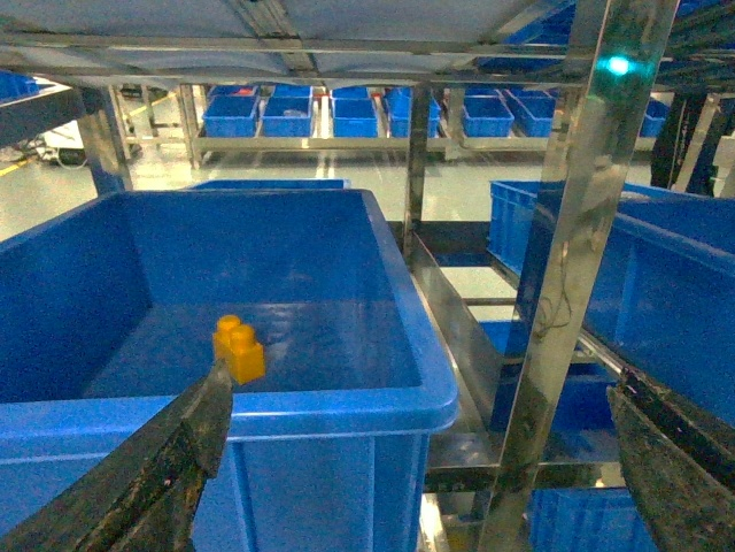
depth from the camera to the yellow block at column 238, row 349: 495 mm
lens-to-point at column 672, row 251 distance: 489 mm
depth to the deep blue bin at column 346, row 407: 207 mm
